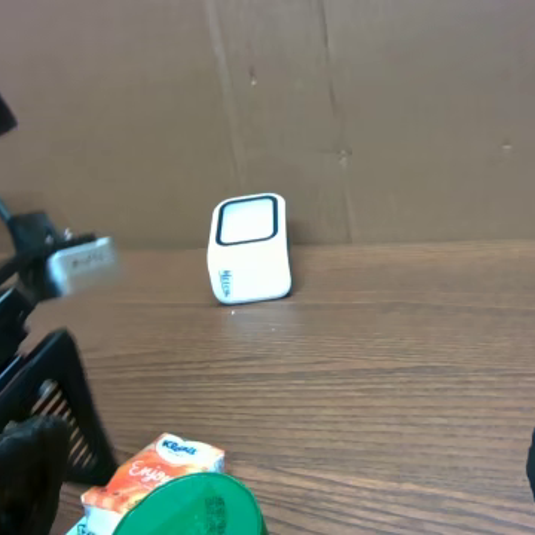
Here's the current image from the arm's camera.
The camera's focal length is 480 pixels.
What's the left/right, up/down, in/out move that gets the jaws onto the snack bag seen at (174, 458), in millimeters? Use signs: + is right and up and forward.

[-80, -164, 152]

